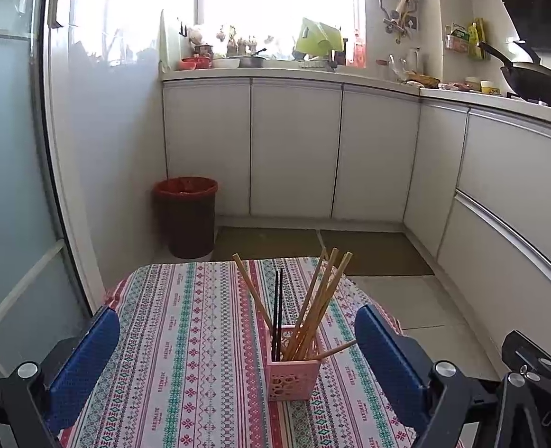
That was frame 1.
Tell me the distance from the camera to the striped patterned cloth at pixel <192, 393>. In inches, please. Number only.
15.4

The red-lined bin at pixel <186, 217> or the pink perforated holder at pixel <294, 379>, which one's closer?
pink perforated holder

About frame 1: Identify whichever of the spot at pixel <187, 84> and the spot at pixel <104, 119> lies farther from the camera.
spot at pixel <187, 84>

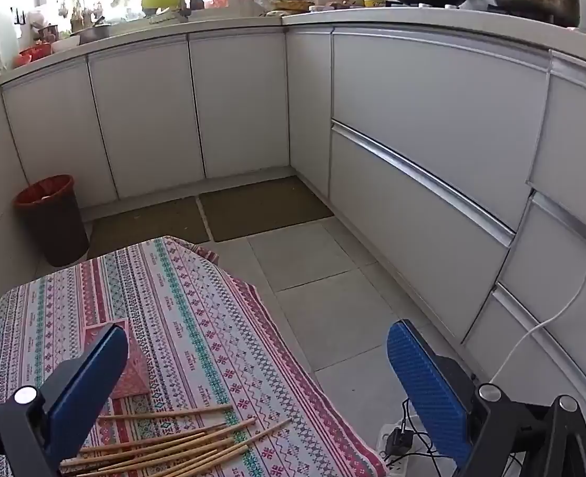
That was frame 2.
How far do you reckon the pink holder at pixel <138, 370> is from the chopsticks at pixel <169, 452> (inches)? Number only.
5.0

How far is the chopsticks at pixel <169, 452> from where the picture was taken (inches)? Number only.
13.6

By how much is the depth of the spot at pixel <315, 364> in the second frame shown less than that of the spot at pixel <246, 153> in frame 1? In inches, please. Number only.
20.9

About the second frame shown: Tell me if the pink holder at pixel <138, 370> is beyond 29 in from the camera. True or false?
false

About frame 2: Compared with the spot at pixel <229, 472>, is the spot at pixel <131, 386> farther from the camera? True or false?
true

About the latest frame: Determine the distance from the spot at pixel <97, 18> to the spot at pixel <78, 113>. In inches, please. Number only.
29.6

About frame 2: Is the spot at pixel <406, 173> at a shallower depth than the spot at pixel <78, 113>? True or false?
true

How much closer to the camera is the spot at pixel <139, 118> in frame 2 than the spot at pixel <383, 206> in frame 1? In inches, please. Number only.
12.1

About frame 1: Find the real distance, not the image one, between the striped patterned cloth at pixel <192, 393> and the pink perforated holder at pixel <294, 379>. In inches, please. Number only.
6.4

